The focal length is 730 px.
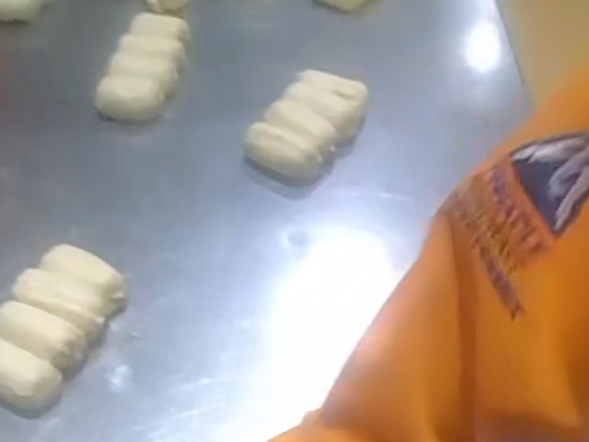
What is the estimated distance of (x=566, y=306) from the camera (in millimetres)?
241

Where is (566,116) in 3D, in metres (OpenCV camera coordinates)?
(0.086, -0.033, 0.250)

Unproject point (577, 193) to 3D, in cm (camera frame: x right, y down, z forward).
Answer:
(8.8, -0.8, 24.1)

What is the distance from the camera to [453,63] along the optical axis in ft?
3.894

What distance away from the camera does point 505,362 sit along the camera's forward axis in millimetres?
250

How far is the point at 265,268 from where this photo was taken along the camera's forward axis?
0.681 meters

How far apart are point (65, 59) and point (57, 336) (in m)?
0.593

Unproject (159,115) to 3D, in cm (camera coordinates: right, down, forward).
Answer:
(-15.4, -12.0, 82.8)

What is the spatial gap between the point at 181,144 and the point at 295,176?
144mm

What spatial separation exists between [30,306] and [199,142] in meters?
0.295

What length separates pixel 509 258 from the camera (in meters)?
0.246

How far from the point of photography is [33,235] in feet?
2.313

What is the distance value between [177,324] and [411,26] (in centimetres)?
64.0

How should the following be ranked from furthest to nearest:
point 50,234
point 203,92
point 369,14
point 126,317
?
point 369,14 → point 203,92 → point 50,234 → point 126,317

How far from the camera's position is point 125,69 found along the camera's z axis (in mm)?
831

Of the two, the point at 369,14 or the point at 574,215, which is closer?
the point at 574,215

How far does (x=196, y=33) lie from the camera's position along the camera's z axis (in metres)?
0.918

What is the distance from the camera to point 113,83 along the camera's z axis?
0.816 metres

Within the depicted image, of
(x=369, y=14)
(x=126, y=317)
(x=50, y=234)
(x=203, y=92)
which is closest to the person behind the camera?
(x=126, y=317)

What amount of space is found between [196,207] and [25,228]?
175 mm

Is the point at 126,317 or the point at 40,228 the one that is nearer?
the point at 126,317

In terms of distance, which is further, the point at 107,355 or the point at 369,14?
the point at 369,14

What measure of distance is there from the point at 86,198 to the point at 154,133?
12.2 cm
